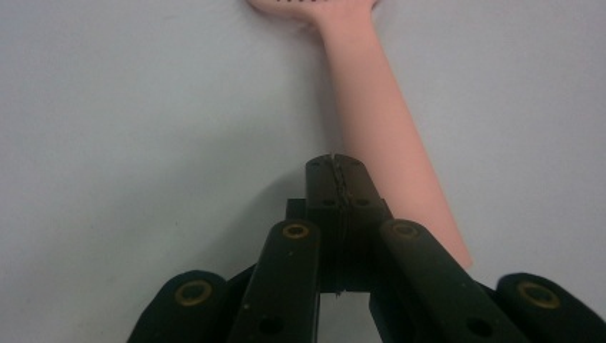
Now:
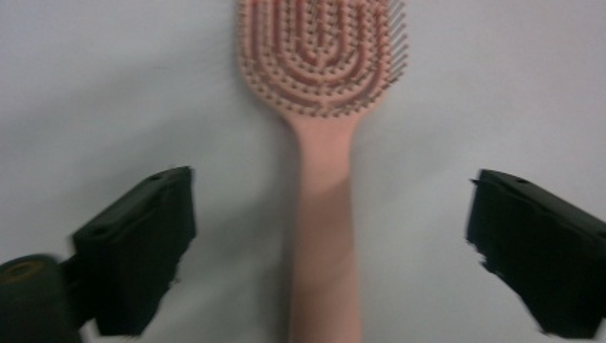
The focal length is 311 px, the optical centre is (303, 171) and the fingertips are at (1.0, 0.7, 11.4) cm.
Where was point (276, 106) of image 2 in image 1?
[287, 3]
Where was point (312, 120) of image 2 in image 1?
[326, 3]
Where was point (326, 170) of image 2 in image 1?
[355, 38]
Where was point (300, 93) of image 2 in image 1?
out of view
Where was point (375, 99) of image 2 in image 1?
out of view
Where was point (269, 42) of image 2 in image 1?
out of view
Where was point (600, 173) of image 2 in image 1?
out of view
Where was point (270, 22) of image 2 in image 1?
out of view
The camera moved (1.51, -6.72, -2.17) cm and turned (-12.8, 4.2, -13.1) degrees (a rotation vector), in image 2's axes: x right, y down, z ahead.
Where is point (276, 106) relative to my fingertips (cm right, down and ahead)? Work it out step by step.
Match in image 1: (287, 3)
Lens distortion: small
Corrected for the turn = (287, 3) rotated by (12.8, -4.2, 13.1) degrees = (314, -103)
Shift in y = -103 - 106 = -209 px
Pixels from centre = -103 - 171 = -274 px
Depth = (focal length × move down - pixels from centre × move ahead) / shift = (311 × (-6.72) - (-274) × (-2.17)) / (-209) = (-2089.92 - 594.58) / (-209) = -2684.5 / (-209) = 12.8 cm
Right of the camera = (x - centre x) × depth / focal length = (276 - 303) × 12.8 / 311 = -1.1 cm
Down from the camera = (y - centre y) × depth / focal length = (106 - 171) × 12.8 / 311 = -2.7 cm
Offset = (right, down, depth) - fingertips = (-1.1, -2.7, 12.8) - (1.0, 0.7, 11.4) = (-2.1, -3.4, 1.4) cm
Between the fingers? no
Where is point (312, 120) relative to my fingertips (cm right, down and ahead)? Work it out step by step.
Match in image 1: (326, 3)
Lens distortion: small
Corrected for the turn = (326, 3) rotated by (12.8, -4.2, 13.1) degrees = (357, -89)
Shift in y = -89 - 120 = -209 px
Pixels from centre = -89 - 171 = -260 px
Depth = (focal length × move down - pixels from centre × move ahead) / shift = (311 × (-6.72) - (-260) × (-2.17)) / (-209) = (-2089.92 - 564.2) / (-209) = -2654.12 / (-209) = 12.7 cm
Right of the camera = (x - centre x) × depth / focal length = (312 - 303) × 12.7 / 311 = 0.4 cm
Down from the camera = (y - centre y) × depth / focal length = (120 - 171) × 12.7 / 311 = -2.1 cm
Offset = (right, down, depth) - fingertips = (0.4, -2.1, 12.7) - (1.0, 0.7, 11.4) = (-0.6, -2.8, 1.3) cm
Between the fingers? no
